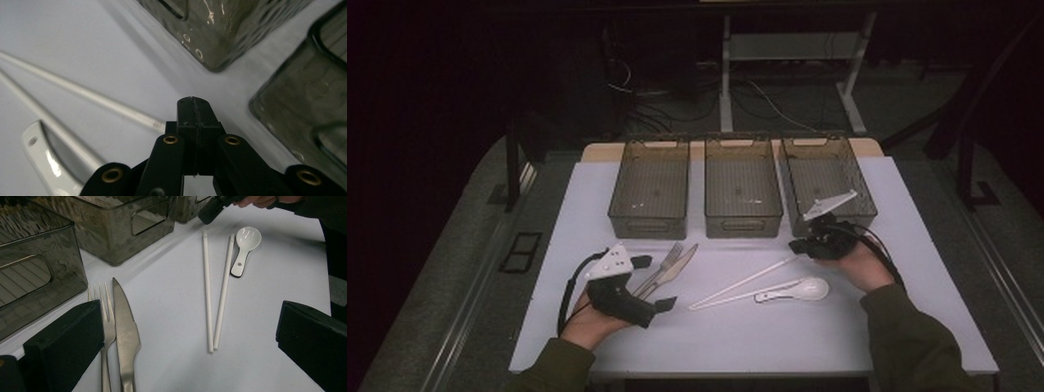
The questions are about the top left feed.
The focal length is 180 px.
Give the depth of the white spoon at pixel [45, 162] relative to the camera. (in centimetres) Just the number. 12.0
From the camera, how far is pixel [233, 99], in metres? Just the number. 0.134
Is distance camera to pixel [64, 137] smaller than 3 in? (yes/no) No.
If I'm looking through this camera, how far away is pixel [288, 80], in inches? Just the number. 3.3
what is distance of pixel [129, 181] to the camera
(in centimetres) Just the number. 5.4
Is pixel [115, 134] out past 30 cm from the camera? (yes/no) No.
